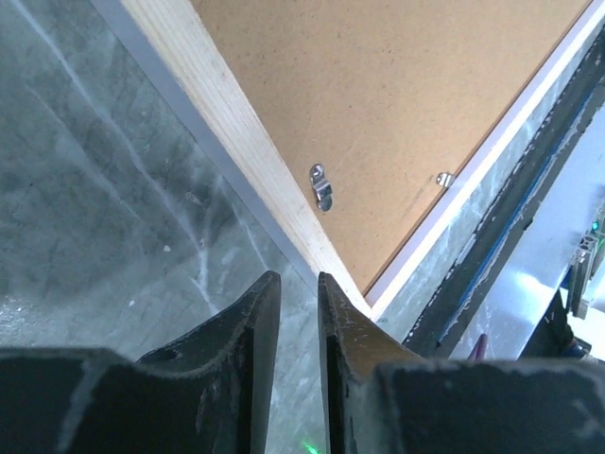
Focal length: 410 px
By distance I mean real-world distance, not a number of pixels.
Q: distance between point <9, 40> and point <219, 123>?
roughly 5.3 centimeters

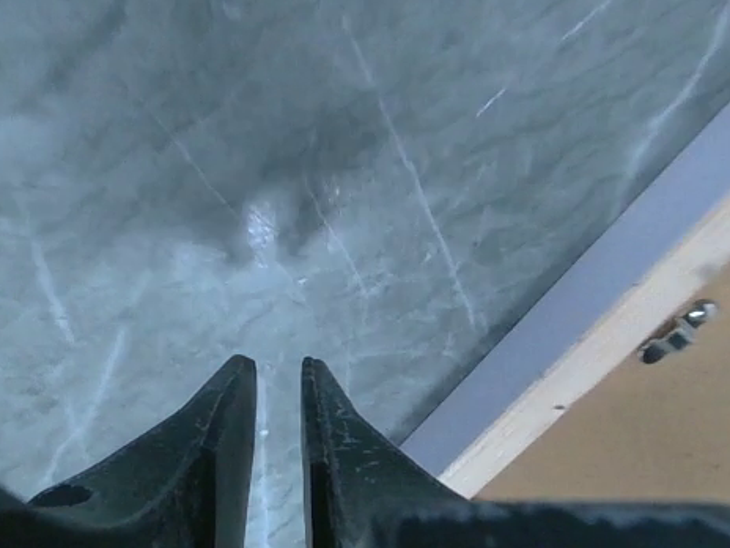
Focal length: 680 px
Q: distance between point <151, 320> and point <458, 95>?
roughly 9.3 centimeters

